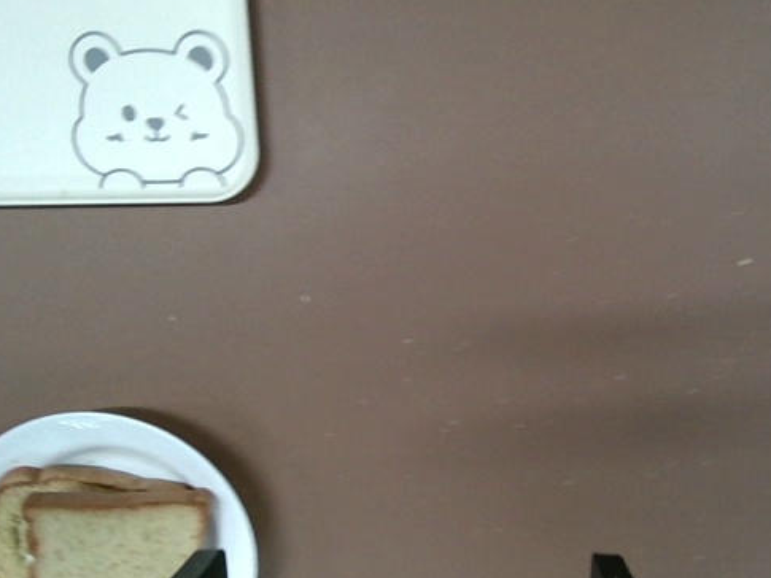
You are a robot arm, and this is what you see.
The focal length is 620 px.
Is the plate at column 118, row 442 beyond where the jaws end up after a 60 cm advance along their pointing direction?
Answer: No
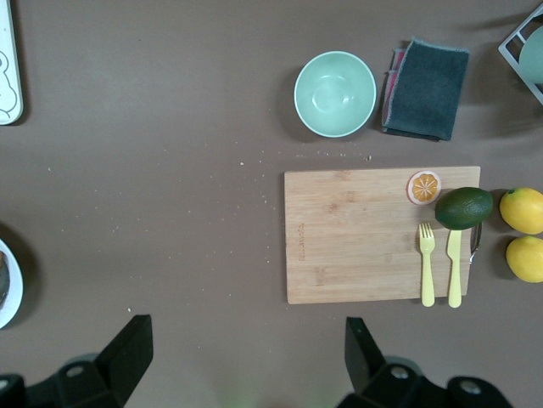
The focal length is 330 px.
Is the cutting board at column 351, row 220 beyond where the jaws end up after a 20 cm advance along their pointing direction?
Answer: Yes
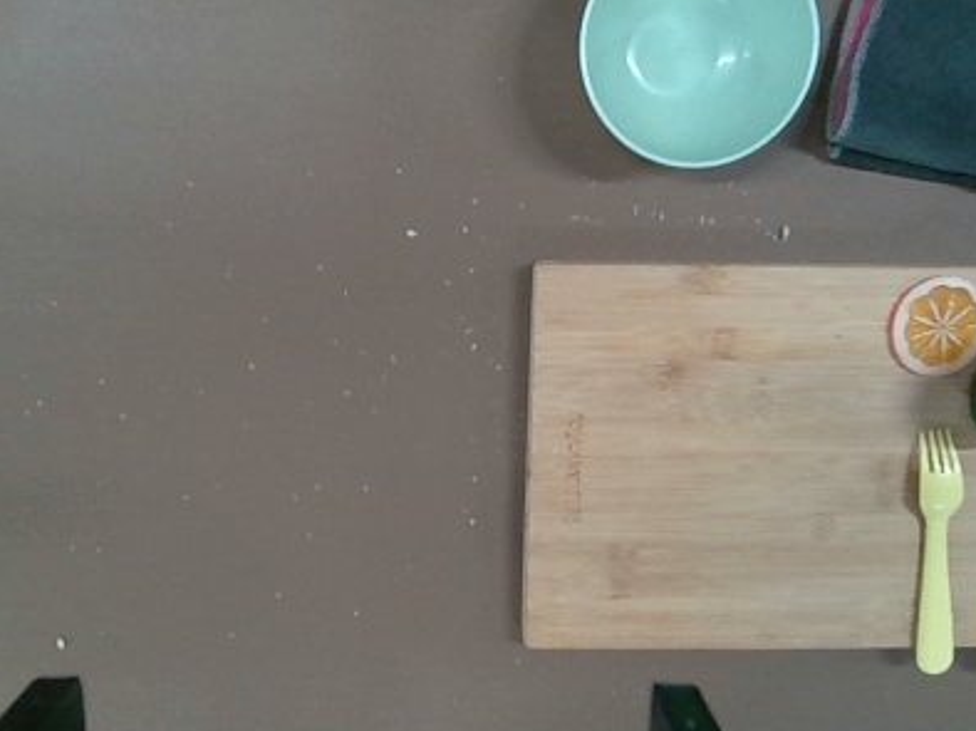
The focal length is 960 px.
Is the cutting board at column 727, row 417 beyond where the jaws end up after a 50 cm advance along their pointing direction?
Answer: No
